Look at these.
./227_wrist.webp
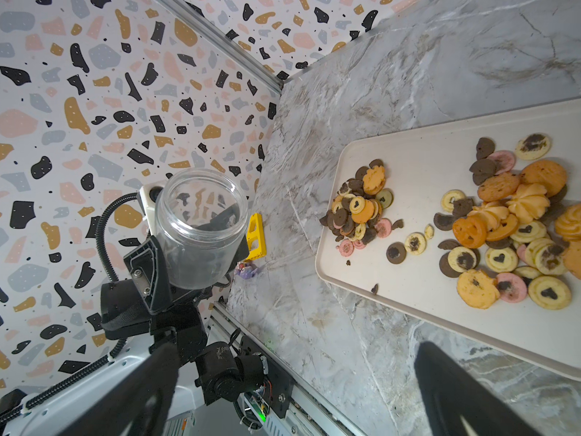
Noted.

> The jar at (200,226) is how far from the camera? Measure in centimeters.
about 22.5 centimeters
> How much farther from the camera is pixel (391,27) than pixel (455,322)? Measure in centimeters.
about 21.3 centimeters
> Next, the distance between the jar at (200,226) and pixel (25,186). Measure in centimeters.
about 58.5 centimeters
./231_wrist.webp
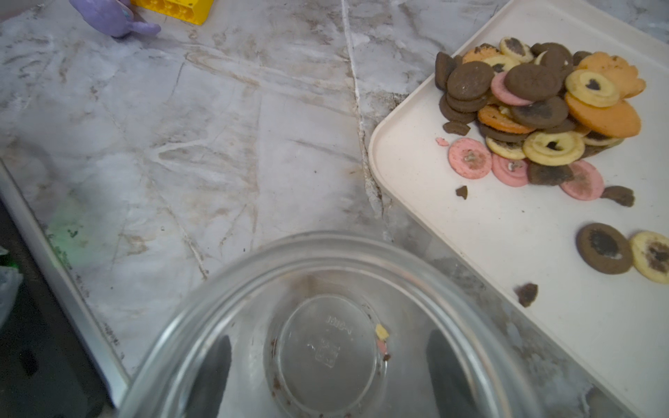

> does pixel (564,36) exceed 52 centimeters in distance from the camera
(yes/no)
no
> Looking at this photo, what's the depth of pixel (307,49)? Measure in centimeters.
about 21.3 centimeters
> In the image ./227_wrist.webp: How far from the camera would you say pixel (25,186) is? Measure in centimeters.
about 54.1 centimeters
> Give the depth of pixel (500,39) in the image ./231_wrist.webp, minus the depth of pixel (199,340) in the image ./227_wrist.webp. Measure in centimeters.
-16.8 centimeters
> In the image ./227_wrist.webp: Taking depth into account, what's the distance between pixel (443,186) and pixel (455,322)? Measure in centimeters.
about 17.2 centimeters
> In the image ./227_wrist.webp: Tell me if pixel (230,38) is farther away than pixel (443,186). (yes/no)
yes
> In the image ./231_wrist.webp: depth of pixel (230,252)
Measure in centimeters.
about 15.2 centimeters
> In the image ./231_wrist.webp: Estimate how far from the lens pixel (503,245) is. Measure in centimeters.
about 15.2 centimeters
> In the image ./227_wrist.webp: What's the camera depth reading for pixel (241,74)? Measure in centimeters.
about 80.1 centimeters
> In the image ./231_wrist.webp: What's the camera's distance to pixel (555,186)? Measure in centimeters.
about 16.7 centimeters
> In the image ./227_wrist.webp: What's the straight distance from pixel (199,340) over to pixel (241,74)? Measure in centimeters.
about 74.4 centimeters
